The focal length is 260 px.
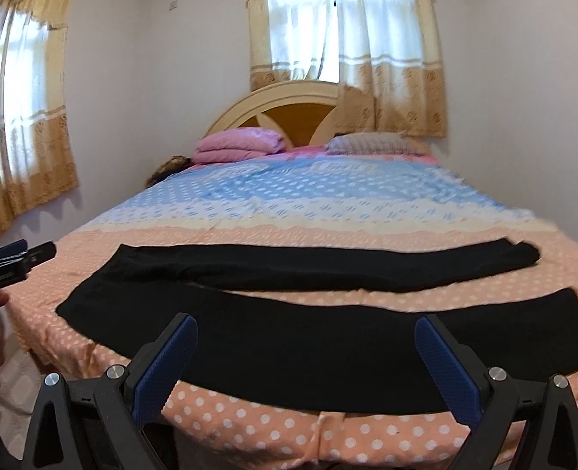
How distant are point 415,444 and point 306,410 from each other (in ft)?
0.350

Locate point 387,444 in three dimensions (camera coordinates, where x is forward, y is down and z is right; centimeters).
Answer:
(15.9, 17.8, 8.0)

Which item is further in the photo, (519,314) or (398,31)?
(398,31)

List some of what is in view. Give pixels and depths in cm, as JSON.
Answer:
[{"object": "pale pillow", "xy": [367, 143], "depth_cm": 156.2}, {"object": "bed", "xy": [258, 424], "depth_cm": 20.0}, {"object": "folded pink blanket", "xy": [238, 143], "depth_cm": 160.9}, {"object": "arched wooden headboard", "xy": [289, 115], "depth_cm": 184.1}]

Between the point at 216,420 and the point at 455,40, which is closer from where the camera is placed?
the point at 216,420

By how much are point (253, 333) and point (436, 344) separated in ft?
0.753

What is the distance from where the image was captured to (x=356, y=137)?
5.294 ft

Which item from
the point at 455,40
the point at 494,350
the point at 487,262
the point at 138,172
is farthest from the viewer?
the point at 138,172

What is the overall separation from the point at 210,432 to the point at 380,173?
1055 mm

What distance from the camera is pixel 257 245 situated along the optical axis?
1.640ft

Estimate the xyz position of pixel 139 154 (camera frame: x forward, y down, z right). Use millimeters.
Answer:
(2044, -731, -1368)

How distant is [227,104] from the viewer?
1941 millimetres

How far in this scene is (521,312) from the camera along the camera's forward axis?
20.4 cm

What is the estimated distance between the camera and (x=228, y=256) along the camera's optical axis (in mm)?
463

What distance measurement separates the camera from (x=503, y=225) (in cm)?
44.2

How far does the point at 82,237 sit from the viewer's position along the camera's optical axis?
0.696 m

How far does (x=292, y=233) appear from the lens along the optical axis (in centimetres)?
56.0

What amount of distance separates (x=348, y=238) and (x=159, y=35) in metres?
2.638
